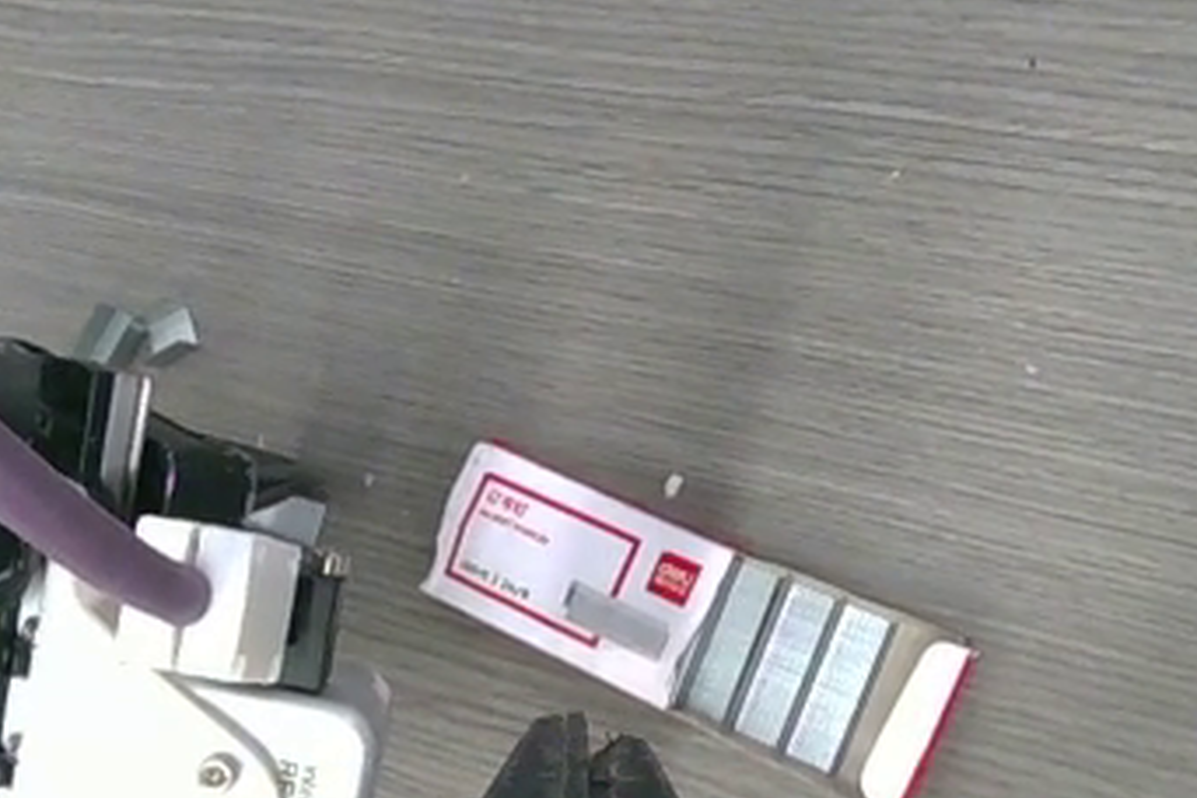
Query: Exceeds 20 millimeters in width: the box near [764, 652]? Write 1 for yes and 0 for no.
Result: 1
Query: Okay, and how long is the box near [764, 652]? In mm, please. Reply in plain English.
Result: That's around 123 millimeters.
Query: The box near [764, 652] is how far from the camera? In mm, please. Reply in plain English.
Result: Looks like 297 millimeters.
